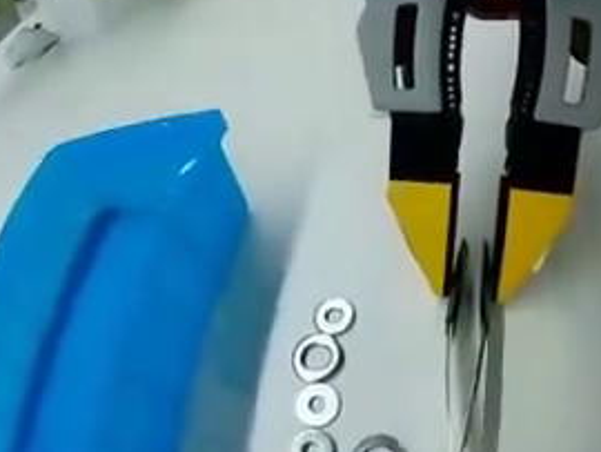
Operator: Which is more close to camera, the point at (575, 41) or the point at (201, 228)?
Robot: Measured from the camera, the closer of the point at (575, 41) and the point at (201, 228) is the point at (575, 41).
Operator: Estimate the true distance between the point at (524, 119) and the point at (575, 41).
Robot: In the real scene, the point at (524, 119) and the point at (575, 41) are separated by 0.030 m, point to point.
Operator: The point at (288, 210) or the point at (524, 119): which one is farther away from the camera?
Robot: Out of the point at (288, 210) and the point at (524, 119), the one further from the camera is the point at (288, 210).
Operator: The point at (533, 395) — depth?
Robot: The image puts the point at (533, 395) at a depth of 0.136 m.
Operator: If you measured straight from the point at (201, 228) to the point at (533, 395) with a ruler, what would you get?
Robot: distance from the point at (201, 228) to the point at (533, 395) is roughly 0.140 m
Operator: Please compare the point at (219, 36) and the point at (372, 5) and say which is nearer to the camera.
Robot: Between the point at (219, 36) and the point at (372, 5), the one more in the foreground is the point at (372, 5).
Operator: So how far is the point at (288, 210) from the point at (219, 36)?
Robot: In the real scene, the point at (288, 210) and the point at (219, 36) are separated by 0.240 m, point to point.
